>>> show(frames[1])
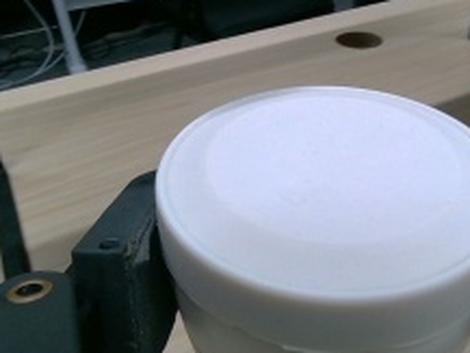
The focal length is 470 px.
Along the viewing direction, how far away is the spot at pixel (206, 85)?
0.424 m
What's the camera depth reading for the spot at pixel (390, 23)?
0.524 m
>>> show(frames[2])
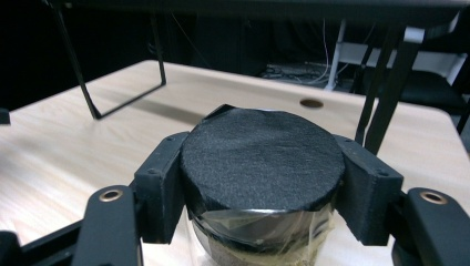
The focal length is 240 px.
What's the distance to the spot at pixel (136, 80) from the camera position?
0.638 m
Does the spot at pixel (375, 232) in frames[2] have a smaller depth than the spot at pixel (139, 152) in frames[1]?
yes
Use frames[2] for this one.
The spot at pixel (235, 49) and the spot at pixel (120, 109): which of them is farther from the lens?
the spot at pixel (235, 49)
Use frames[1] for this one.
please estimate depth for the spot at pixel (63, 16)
1.851 m
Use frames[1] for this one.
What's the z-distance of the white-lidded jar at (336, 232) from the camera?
0.056 m
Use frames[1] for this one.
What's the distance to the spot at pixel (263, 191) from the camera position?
0.063 m
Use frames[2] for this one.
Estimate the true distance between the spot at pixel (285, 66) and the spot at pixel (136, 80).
2.023 m
